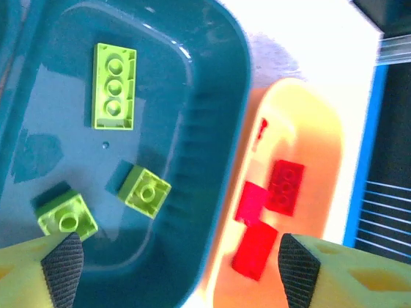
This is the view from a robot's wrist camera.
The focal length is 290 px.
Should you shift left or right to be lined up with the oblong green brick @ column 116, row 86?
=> left
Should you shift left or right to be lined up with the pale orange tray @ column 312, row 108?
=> right
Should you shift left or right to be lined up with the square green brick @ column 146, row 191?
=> left
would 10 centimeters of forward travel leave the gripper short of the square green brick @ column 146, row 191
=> yes
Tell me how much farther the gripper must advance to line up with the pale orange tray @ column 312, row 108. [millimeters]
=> 239 millimeters
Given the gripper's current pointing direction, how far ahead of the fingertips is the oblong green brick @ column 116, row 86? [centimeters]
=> 15.2 centimeters
